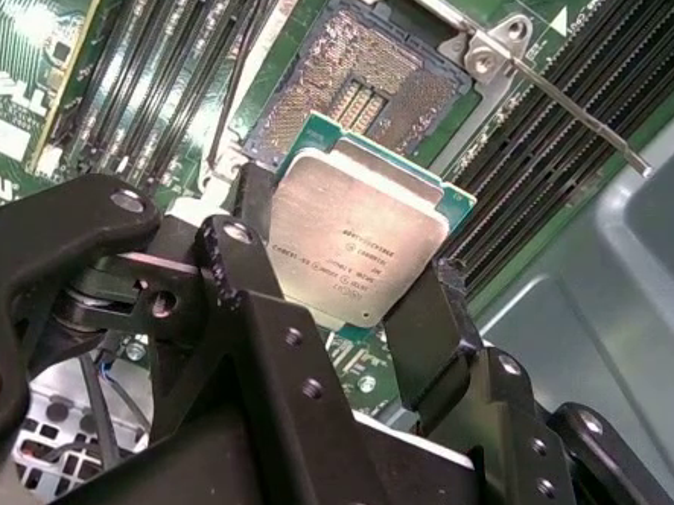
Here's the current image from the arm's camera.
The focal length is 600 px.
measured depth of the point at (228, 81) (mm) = 189
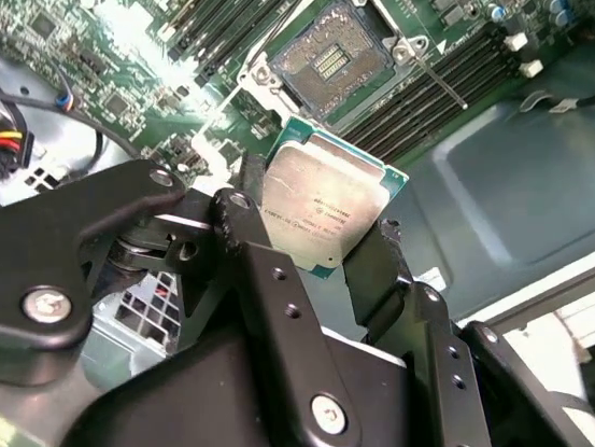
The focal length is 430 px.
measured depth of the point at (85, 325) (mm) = 62
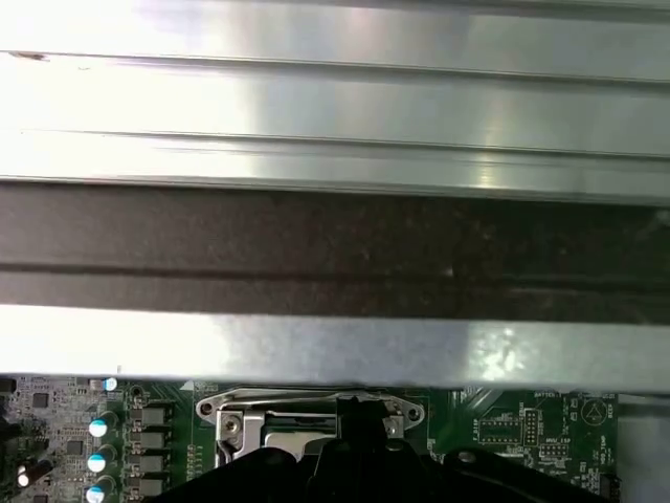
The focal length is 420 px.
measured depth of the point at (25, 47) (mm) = 203
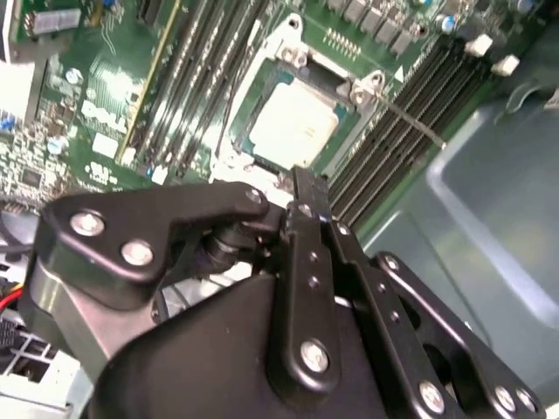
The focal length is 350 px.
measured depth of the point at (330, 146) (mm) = 217
